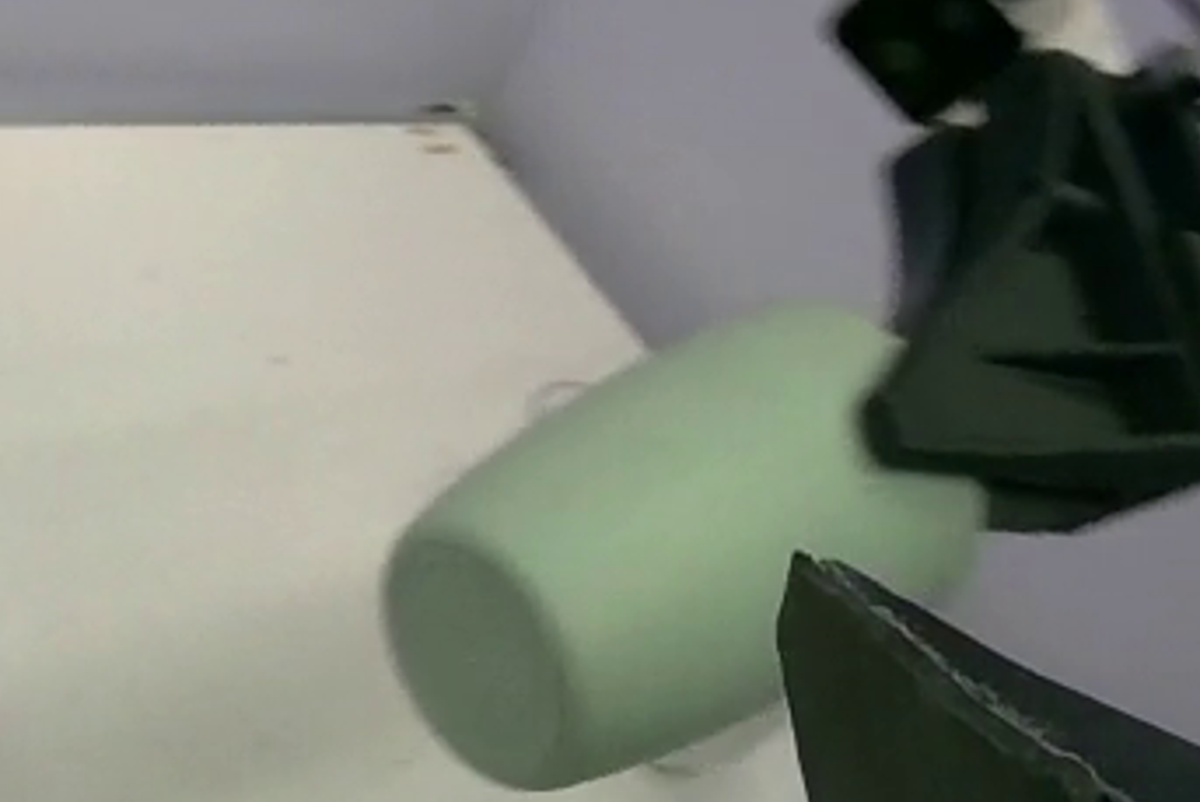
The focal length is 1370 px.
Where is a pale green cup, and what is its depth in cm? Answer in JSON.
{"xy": [579, 604], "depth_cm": 22.2}
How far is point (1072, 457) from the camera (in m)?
0.268
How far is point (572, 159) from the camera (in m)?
1.007
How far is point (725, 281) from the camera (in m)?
0.928
